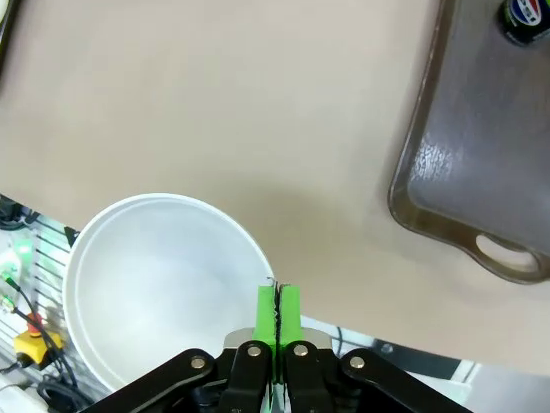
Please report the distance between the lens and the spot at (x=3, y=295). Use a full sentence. Measured from the camera, the spot at (x=3, y=295) is 54.9 cm away.
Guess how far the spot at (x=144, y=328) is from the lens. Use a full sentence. The spot at (x=144, y=328) lies at roughly 18.0 cm from the camera.
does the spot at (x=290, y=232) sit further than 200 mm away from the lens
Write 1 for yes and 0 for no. 1
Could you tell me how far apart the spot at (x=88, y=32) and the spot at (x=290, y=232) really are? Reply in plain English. Straight-line distance, the spot at (x=88, y=32) to the spot at (x=290, y=232): 32.0 cm.
